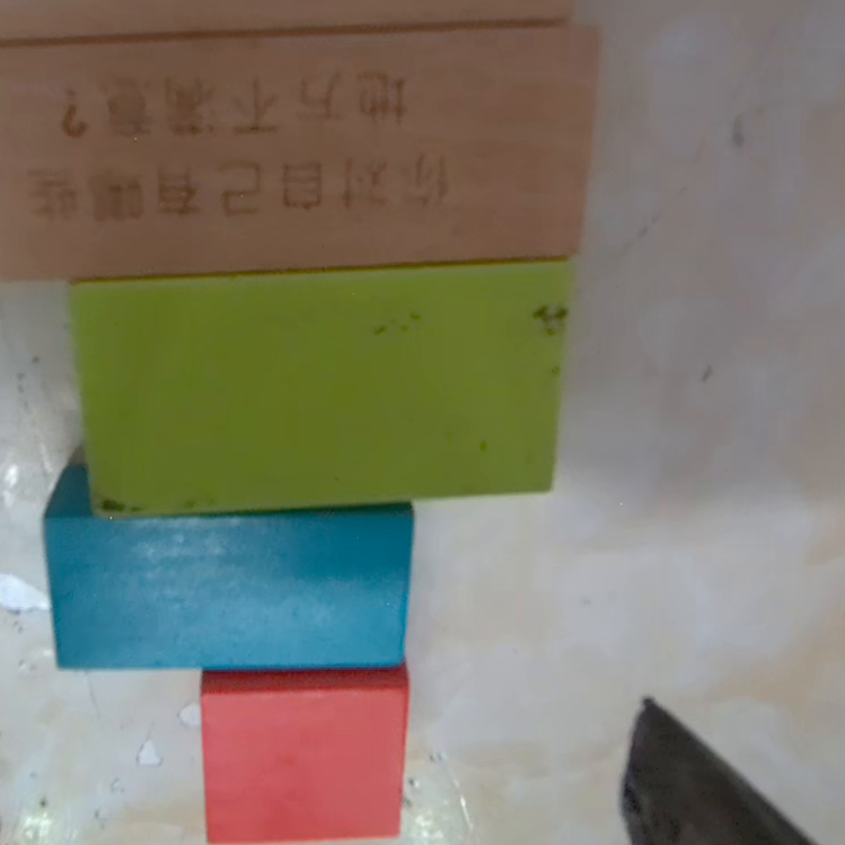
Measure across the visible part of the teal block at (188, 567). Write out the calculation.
Physical size ≈ 4.9 cm
Opposite edges: (47, 566), (408, 569)
Apparent size = sqrt((408 - 47)^2 + (569 - 566)^2) = 361 px
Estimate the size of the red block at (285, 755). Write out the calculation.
Physical size ≈ 3.0 cm
Opposite edges: (204, 758), (404, 752)
Apparent size = sqrt((404 - 204)^2 + (758 - 752)^2) = 200 px
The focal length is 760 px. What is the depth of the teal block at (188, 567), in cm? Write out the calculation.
Distance from the camera = focal length * physical size / apparent size = 760 * 4.9 / 361 = 10.3 cm
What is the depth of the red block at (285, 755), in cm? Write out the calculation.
Distance from the camera = focal length * physical size / apparent size = 760 * 3.0 / 200 = 11.4 cm
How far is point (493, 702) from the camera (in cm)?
13.1
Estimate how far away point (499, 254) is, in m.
0.09
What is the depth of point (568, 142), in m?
0.09
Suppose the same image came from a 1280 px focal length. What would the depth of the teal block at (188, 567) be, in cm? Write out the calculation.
Distance from the camera = focal length * physical size / apparent size = 1280 * 4.9 / 361 = 17.4 cm
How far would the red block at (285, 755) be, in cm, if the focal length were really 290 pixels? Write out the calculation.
Distance from the camera = focal length * physical size / apparent size = 290 * 3.0 / 200 = 4.3 cm
